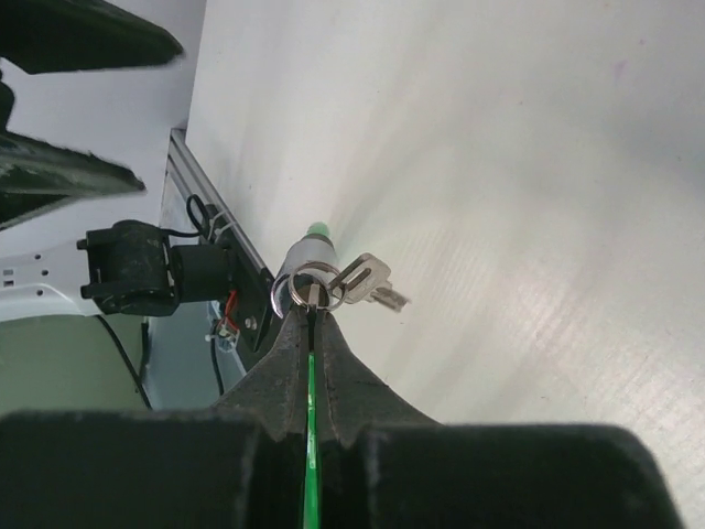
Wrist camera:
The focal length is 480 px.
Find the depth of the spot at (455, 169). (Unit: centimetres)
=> 27.0
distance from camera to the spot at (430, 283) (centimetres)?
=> 29.1
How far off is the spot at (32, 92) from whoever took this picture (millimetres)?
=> 585
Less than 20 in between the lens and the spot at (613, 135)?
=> Yes
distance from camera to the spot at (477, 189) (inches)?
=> 10.2
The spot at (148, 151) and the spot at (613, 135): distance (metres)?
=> 0.674
